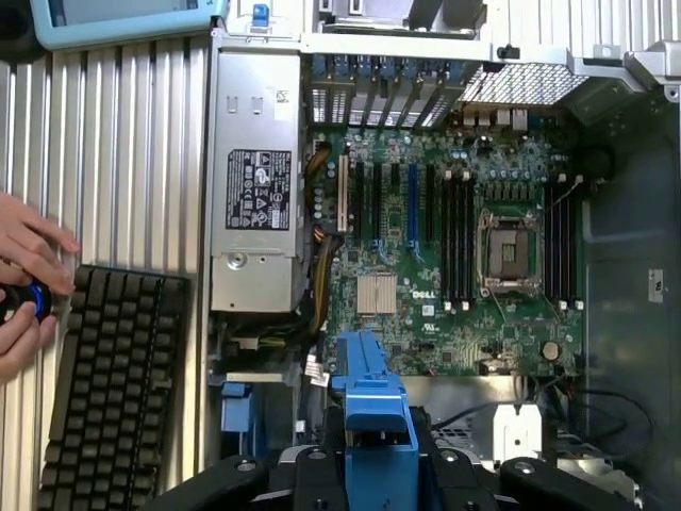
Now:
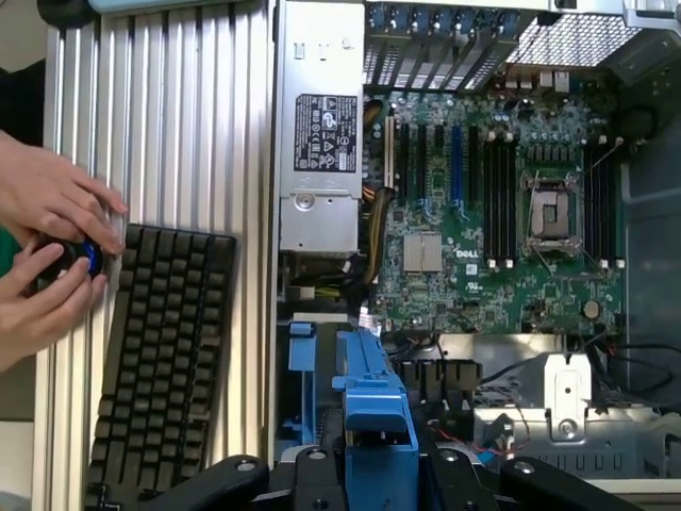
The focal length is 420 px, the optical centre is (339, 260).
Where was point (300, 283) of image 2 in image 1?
[243, 334]
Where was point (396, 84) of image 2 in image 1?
[351, 121]
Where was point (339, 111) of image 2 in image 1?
[273, 166]
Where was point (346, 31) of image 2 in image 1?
[280, 84]
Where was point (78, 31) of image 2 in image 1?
[29, 66]
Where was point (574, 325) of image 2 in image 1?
[533, 366]
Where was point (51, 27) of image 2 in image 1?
[2, 62]
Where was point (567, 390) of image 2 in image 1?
[517, 441]
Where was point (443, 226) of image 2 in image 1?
[399, 266]
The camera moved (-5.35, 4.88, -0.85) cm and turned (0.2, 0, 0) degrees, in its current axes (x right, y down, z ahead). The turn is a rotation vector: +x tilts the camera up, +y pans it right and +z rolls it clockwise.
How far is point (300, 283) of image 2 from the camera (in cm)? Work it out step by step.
Same point in image 1: (243, 334)
Lens distortion: small
Corrected for the turn = (243, 334) rotated by (-0.2, 0, 0) degrees = (243, 336)
Shift in x = 243 - 300 = -57 px
Pixels from centre = 243 - 339 = -96 px
Depth = (focal length × move right - pixels from centre × move ahead) / shift = (420 × (-5.35) - (-96) × (-0.85)) / (-57) = (-2247 - 81.6) / (-57) = -2328.6 / (-57) = 40.9 cm
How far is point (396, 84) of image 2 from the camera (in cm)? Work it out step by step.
Same point in image 1: (351, 121)
Lens distortion: small
Corrected for the turn = (351, 121) rotated by (-0.2, 0, 0) degrees = (351, 123)
Shift in x = 351 - 396 = -45 px
Pixels from centre = 351 - 339 = 12 px
Depth = (focal length × move right - pixels from centre × move ahead) / shift = (420 × (-5.35) - 12 × (-0.85)) / (-45) = (-2247 - (-10.2)) / (-45) = -2236.8 / (-45) = 49.7 cm
